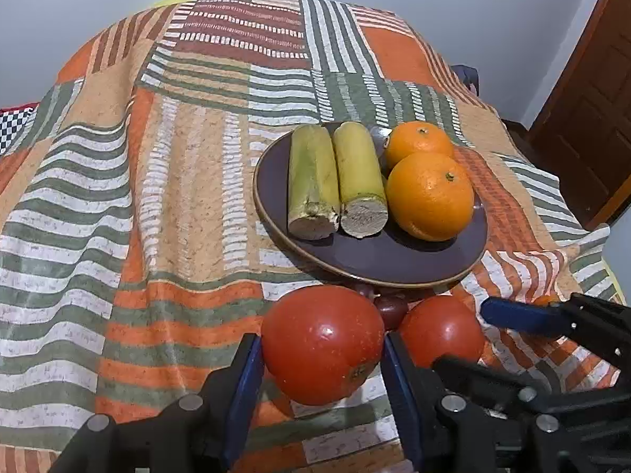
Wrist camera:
Roughly how far is the dark purple plate @ (392,257) from the tomato @ (321,333) in the actual scene? No need to be exact. Tell me briefly.
13 cm
Verify: width of the tomato @ (321,333) > 3 cm? True or false?
True
Estimate depth: the small orange @ (430,190). No need to be exact. Tell me briefly.
Estimated at 20 cm.
The tomato @ (321,333) is how far from the camera? No need to be exact. Tell me briefly.
Roughly 10 cm from the viewpoint.
Please compute the straight-line distance between the blanket @ (107,264) and the small orange @ (430,190). No need to be exact. Tell me briefly.
22 cm
